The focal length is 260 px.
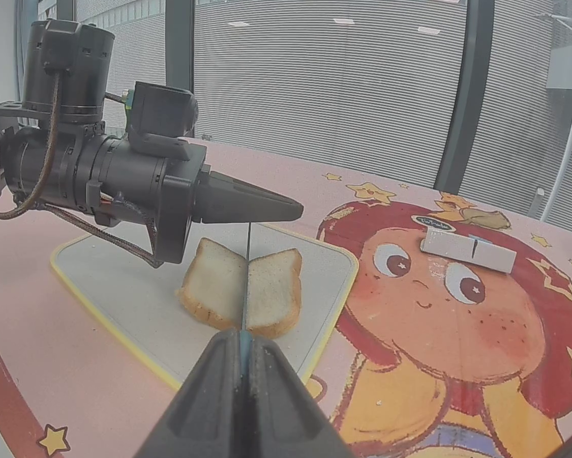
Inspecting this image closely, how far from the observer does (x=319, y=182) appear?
458 mm

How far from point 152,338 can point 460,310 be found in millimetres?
259

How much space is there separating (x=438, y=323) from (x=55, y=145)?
308 millimetres

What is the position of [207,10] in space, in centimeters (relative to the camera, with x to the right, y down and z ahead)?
(-40.8, -123.4, 115.1)

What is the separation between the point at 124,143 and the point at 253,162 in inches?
15.29

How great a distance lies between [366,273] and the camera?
26.0 cm

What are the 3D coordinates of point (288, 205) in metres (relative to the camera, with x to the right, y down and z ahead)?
(0.002, -0.017, 0.193)

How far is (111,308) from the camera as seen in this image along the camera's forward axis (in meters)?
0.17

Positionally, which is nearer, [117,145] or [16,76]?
[117,145]

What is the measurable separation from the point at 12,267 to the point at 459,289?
44.9 cm

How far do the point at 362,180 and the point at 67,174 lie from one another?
0.47m

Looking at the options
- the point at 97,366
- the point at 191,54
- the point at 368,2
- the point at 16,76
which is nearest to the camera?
the point at 97,366

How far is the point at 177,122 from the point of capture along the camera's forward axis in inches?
5.75

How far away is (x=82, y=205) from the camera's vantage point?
138 mm

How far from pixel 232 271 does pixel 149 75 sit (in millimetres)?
1860

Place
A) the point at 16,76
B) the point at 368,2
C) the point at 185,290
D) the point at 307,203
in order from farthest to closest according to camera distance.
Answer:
1. the point at 16,76
2. the point at 368,2
3. the point at 307,203
4. the point at 185,290

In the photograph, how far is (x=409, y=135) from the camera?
1.13 meters

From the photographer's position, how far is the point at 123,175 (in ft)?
0.45

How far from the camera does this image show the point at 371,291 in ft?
0.78

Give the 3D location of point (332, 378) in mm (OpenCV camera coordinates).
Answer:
(32, 96, 161)

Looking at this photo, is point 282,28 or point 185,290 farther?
point 282,28

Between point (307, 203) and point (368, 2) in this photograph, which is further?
point (368, 2)

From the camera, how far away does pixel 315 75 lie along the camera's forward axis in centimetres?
115.3
